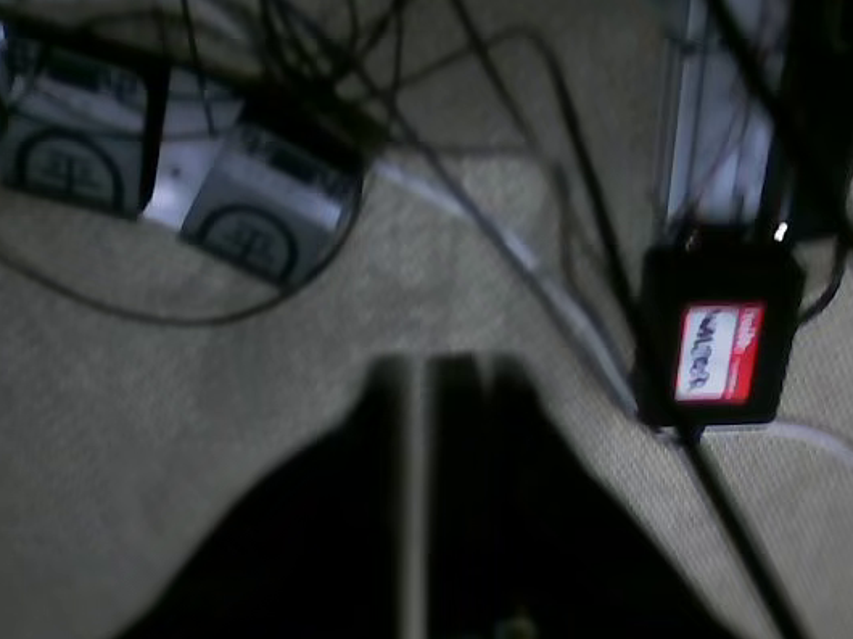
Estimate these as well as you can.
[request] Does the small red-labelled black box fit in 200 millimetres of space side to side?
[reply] Yes.
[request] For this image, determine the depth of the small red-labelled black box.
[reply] 586 millimetres.
